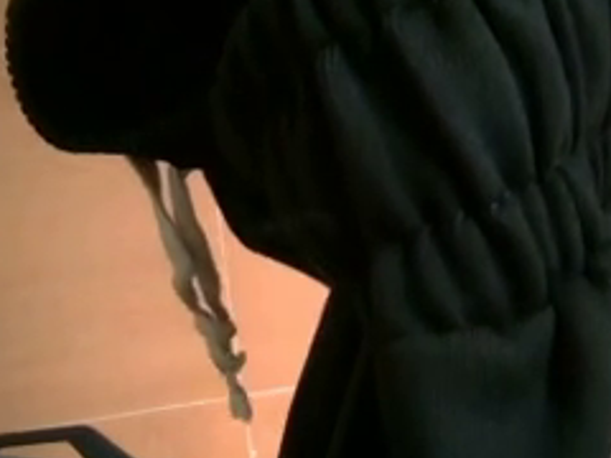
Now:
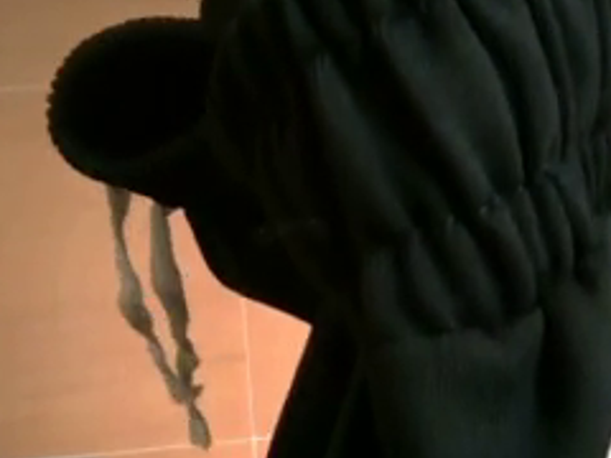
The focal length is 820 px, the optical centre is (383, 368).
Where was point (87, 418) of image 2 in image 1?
[76, 384]
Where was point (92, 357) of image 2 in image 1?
[75, 323]
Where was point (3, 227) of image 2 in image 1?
out of view
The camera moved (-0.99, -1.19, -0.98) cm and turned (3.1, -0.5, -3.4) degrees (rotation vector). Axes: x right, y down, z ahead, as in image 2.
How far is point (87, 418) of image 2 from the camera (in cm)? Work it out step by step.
In image 1: (76, 384)
Lens distortion: small
With the camera's turn undone = (76, 384) rotated by (-3.1, 0.5, 3.4) degrees = (82, 410)
Parallax in y = 410 - 418 = -8 px, too small to triangulate
Depth by eye ≈ 130.4 cm
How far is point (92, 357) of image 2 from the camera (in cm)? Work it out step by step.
In image 1: (75, 323)
Lens distortion: small
With the camera's turn undone = (75, 323) rotated by (-3.1, 0.5, 3.4) degrees = (86, 350)
Parallax in y = 350 - 357 = -7 px, too small to triangulate
Depth by eye ≈ 135.7 cm
